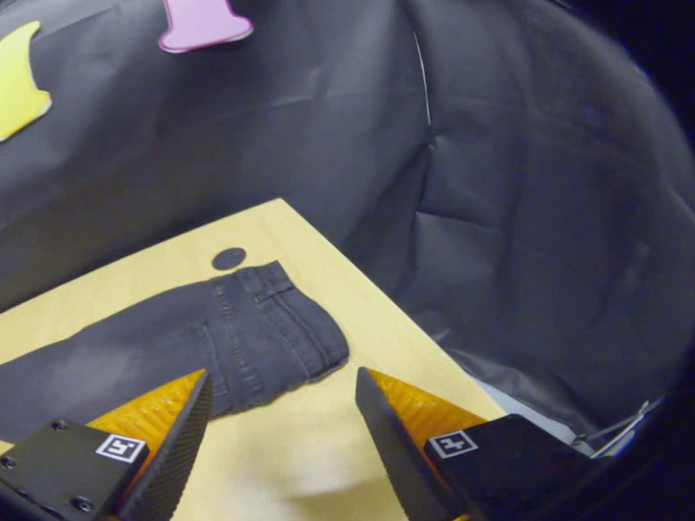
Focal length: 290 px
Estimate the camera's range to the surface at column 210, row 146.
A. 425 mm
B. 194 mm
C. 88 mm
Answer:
A
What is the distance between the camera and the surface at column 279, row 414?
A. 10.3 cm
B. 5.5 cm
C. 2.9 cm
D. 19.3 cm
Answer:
D
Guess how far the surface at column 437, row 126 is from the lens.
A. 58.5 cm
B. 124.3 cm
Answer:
A
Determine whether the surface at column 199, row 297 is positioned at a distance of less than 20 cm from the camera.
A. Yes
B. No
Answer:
B
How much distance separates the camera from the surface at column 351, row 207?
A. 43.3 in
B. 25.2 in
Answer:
B
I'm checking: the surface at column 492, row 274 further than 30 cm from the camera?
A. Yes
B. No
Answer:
A
